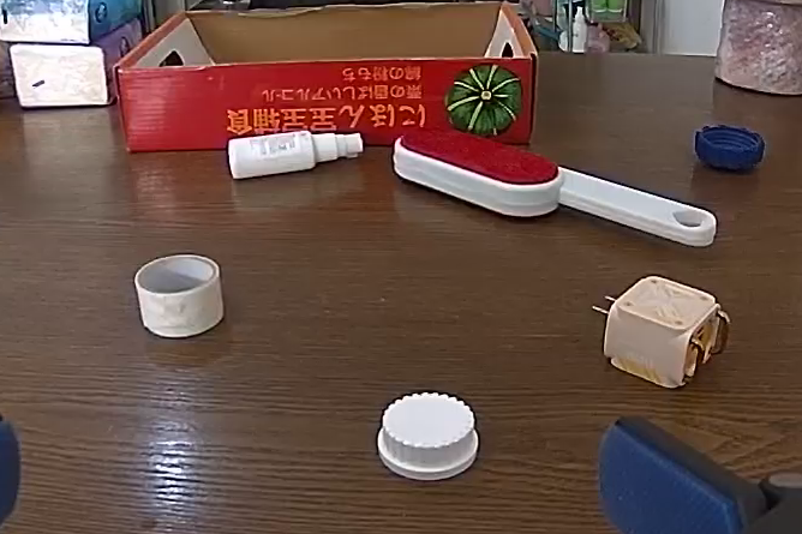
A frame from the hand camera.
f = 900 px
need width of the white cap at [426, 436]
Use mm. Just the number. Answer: 41
